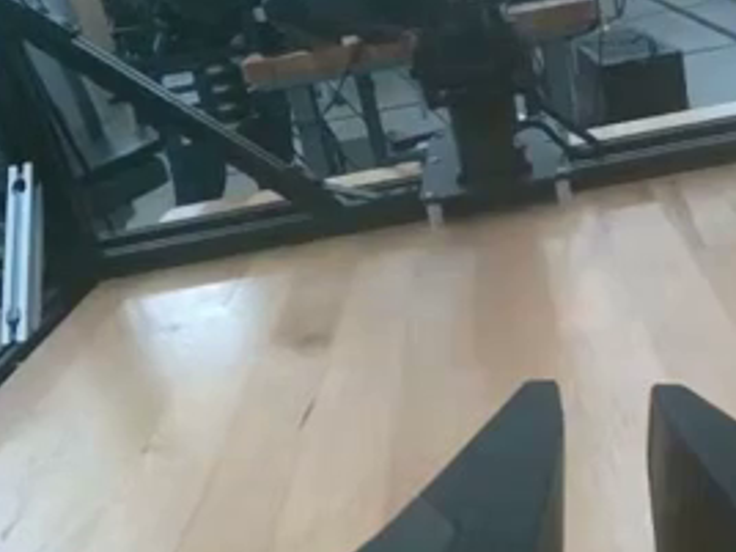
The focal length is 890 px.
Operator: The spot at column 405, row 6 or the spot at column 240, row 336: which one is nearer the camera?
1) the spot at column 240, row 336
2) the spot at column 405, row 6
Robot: 2) the spot at column 405, row 6
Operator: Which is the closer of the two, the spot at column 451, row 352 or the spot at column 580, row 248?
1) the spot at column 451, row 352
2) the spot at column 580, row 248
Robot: 1) the spot at column 451, row 352
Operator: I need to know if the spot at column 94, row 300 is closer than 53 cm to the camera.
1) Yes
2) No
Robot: 2) No
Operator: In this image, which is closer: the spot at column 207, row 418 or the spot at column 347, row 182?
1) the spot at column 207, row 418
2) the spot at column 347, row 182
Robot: 1) the spot at column 207, row 418
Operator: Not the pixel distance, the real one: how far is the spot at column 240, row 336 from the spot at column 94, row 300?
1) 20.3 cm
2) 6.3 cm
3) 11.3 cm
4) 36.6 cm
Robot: 1) 20.3 cm
